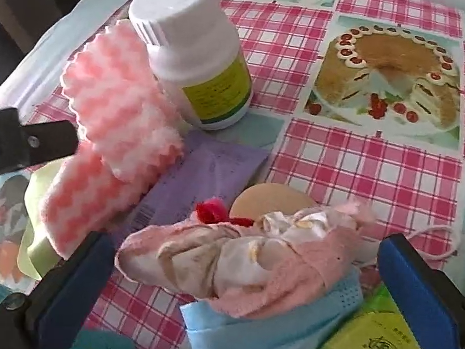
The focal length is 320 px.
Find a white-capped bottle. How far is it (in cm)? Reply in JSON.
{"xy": [194, 49], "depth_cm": 16.7}
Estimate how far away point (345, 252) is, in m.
0.106
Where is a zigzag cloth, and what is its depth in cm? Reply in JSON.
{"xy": [113, 112], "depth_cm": 18.4}
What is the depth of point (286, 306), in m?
0.093
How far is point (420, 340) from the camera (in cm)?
6.9
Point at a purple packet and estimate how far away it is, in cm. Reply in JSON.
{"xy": [206, 174], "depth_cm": 19.3}
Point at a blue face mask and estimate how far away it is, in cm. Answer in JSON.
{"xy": [264, 340], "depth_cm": 11.3}
